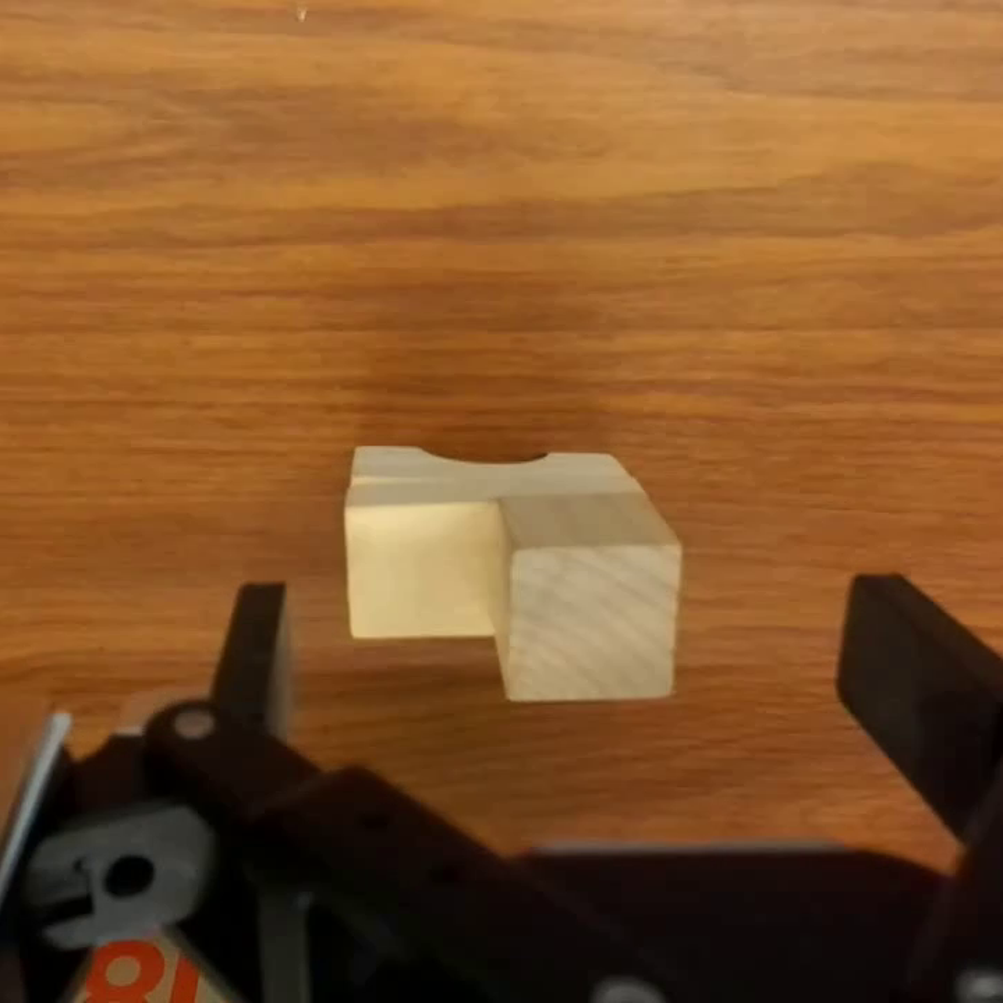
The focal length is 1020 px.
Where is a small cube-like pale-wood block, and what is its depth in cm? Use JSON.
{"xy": [513, 552], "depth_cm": 18.6}
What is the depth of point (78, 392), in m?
0.24
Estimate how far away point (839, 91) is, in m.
0.22
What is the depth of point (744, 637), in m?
0.26
